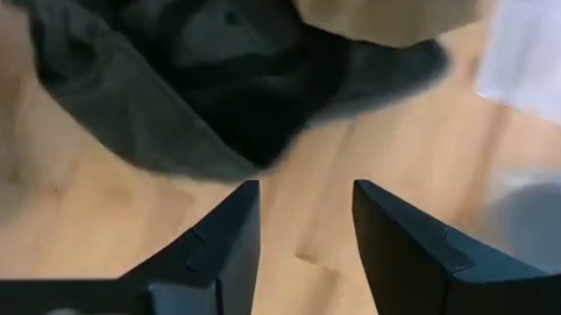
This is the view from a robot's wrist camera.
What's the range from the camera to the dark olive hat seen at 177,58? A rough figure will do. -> Around 0.26 m.
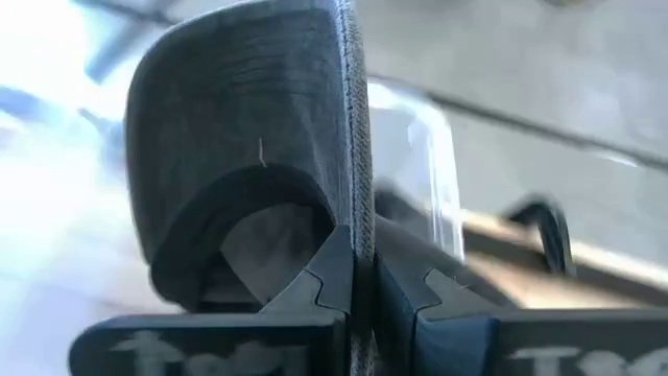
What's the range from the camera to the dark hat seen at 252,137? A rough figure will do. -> Around 0.19 m.
